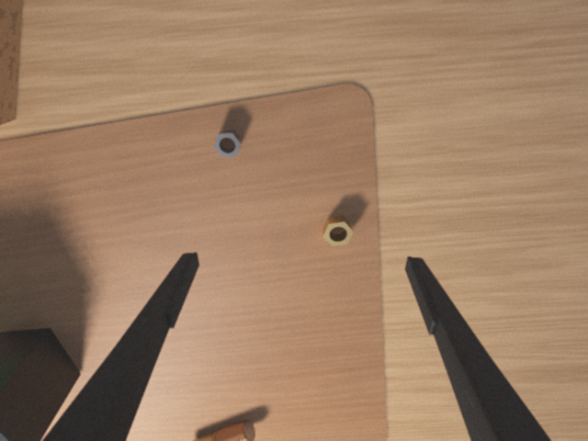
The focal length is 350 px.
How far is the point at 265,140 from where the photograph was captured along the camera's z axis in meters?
0.189

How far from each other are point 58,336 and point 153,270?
109 mm

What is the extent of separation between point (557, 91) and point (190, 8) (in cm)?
18.4

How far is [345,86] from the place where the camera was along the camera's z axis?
17.5 cm

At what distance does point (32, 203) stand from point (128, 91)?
9.7 cm

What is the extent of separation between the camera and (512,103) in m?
0.179

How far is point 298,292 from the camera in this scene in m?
0.244

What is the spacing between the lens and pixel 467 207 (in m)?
0.210

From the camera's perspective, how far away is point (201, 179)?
20.1cm

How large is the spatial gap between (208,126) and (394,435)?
0.330 m

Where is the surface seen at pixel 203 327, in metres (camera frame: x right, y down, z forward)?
(-0.068, 0.081, 0.263)

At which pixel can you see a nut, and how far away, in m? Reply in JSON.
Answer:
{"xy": [224, 150], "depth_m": 0.188}

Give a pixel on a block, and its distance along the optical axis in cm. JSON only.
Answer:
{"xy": [32, 382], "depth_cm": 24.2}

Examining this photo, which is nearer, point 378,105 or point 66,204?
point 378,105

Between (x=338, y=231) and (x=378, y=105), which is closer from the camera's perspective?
(x=378, y=105)

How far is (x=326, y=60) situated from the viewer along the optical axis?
170mm

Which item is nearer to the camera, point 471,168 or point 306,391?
point 471,168

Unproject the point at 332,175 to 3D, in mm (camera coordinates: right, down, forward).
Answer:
(22, -26, 199)

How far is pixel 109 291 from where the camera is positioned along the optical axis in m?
0.245
